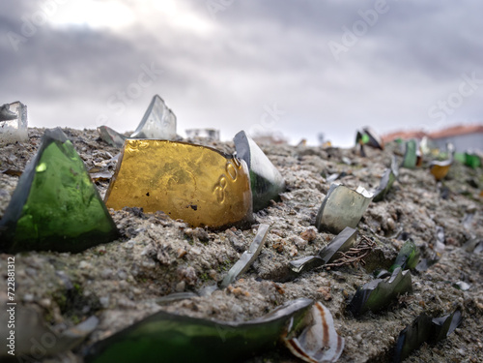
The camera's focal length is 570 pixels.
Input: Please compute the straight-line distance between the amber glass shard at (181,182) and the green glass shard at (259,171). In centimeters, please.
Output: 5.6 cm
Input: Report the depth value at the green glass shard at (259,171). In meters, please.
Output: 0.287 m
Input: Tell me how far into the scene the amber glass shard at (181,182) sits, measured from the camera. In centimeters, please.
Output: 24.4 cm
